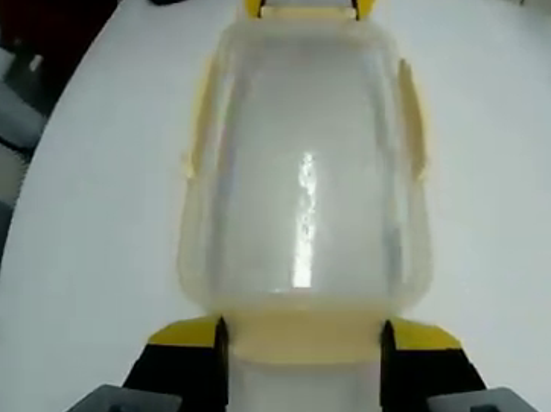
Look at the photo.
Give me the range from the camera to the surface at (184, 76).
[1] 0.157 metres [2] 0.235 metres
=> [2] 0.235 metres
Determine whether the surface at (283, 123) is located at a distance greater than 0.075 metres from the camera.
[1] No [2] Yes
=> [2] Yes
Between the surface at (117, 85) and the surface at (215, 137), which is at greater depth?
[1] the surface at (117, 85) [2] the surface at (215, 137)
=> [1] the surface at (117, 85)
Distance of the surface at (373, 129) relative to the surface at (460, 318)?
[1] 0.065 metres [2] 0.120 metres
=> [2] 0.120 metres
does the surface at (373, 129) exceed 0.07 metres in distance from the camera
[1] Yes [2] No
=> [1] Yes
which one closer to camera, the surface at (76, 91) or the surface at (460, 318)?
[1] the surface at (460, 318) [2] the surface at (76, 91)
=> [1] the surface at (460, 318)
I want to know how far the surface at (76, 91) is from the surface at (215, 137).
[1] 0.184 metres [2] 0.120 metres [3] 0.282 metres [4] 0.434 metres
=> [1] 0.184 metres
